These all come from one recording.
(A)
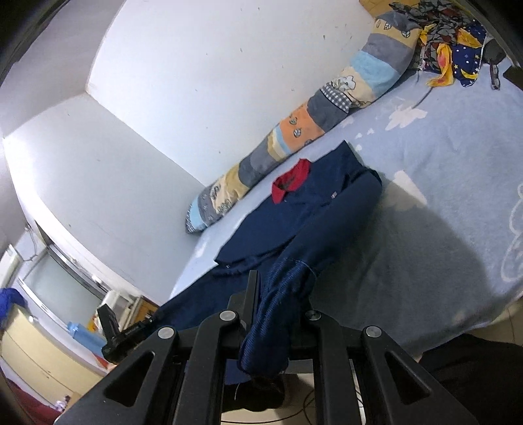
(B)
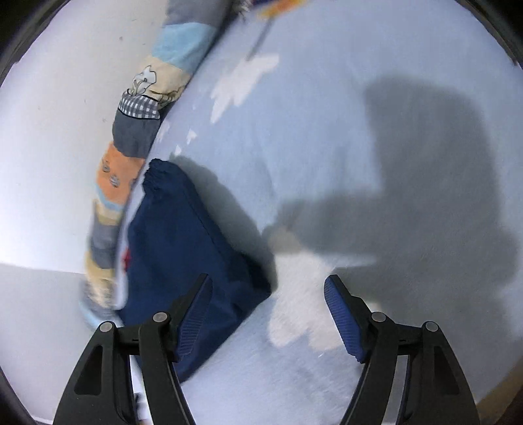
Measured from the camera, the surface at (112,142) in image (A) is 118.7 centimeters away.
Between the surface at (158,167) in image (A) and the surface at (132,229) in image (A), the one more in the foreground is the surface at (132,229) in image (A).
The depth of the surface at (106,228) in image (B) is 52.6 centimeters.
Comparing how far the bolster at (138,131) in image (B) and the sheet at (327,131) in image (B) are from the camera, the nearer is the sheet.
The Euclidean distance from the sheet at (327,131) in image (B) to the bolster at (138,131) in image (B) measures 48.8 centimeters.
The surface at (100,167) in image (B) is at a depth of 48.4 centimeters.
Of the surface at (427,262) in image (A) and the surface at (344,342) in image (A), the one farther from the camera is the surface at (427,262) in image (A).
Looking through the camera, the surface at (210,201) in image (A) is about 116.0 centimeters away.
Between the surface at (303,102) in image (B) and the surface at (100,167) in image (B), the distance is 67.0 centimeters.
